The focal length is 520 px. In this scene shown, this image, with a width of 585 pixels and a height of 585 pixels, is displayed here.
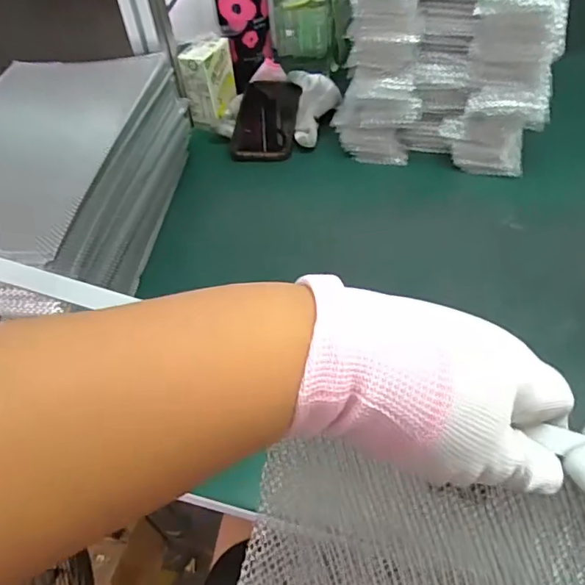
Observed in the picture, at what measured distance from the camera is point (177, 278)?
574 mm

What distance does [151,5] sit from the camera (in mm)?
621

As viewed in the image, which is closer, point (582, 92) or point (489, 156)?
point (489, 156)

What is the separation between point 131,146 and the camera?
546mm

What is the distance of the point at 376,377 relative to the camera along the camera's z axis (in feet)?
0.562

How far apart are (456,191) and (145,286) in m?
0.378

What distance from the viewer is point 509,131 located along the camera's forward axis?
0.586 m

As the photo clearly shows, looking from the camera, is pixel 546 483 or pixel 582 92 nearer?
pixel 546 483

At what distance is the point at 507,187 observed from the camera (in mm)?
621

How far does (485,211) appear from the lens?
593 mm

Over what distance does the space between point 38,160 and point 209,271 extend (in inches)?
8.81

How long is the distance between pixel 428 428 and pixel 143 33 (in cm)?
63.0

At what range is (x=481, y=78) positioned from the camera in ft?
1.843

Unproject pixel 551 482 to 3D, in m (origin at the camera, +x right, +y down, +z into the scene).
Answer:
(0.107, 0.079, 0.215)

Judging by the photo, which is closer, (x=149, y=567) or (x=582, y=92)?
(x=582, y=92)

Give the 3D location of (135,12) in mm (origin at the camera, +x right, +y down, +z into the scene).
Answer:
(-188, -335, 621)

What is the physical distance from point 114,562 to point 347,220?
70.6cm

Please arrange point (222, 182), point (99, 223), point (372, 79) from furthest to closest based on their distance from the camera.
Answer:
point (222, 182) > point (372, 79) > point (99, 223)

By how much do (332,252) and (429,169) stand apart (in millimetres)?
166

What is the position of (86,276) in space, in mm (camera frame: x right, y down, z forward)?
(-183, -14, 460)

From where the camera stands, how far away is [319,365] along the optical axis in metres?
0.167

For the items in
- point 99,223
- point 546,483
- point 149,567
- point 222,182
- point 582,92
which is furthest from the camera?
point 149,567

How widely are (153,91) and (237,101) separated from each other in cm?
18.3
